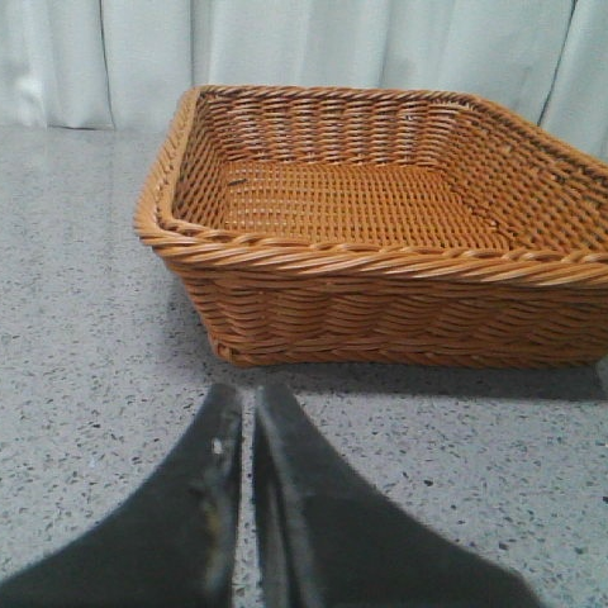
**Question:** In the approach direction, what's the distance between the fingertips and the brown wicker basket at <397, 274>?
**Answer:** 10.3 centimetres

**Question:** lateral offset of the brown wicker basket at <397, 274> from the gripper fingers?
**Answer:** right by 5.3 centimetres

